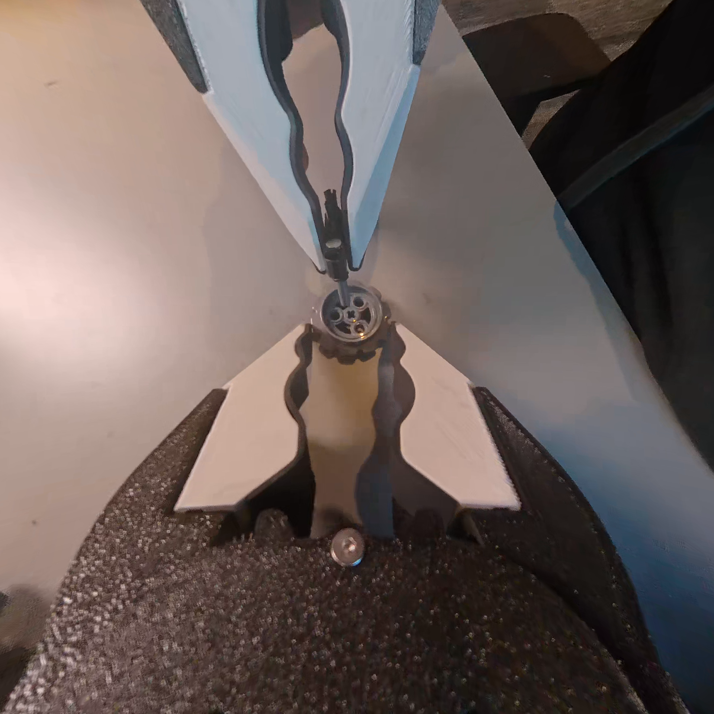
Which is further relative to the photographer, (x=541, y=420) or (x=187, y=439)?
(x=541, y=420)

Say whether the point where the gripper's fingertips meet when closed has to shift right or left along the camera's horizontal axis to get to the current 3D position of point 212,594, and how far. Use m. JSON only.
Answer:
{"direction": "left", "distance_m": 0.022}

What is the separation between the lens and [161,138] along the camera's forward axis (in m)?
0.184

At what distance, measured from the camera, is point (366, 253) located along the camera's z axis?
17.1 centimetres

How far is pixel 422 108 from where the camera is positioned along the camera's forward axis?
0.202 metres

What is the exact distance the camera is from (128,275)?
160 mm

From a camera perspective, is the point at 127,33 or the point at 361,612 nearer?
the point at 361,612

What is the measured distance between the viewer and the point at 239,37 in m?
0.082

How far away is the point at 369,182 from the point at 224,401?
86mm

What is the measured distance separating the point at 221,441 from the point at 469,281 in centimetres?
15.1

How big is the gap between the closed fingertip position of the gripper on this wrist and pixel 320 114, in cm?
15.3

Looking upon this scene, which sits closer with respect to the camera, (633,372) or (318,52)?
(633,372)

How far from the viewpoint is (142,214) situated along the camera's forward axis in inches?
6.68

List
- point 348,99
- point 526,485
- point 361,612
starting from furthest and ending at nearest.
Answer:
point 348,99
point 526,485
point 361,612

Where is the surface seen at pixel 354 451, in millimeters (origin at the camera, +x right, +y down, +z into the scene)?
(-1, 45, 143)

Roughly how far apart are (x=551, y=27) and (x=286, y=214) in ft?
1.456

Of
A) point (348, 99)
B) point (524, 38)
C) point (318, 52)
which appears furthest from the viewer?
point (524, 38)

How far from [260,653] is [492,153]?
0.828 ft

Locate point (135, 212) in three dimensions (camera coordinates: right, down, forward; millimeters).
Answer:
(-125, -82, 170)

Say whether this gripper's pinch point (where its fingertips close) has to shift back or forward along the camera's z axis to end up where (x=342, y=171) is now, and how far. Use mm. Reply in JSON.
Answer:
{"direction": "forward", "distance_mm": 33}

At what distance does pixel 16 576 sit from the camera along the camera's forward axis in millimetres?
123

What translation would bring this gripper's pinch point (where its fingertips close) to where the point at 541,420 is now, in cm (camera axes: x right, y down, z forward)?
(9.3, 4.6, -0.1)

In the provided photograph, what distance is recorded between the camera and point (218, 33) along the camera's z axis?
8.1 centimetres

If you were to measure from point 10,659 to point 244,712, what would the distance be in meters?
0.153

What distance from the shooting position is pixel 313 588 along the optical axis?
47mm

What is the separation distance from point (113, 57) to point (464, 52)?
0.241m

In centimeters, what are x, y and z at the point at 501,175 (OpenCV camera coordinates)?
(9.2, -11.6, 19.1)
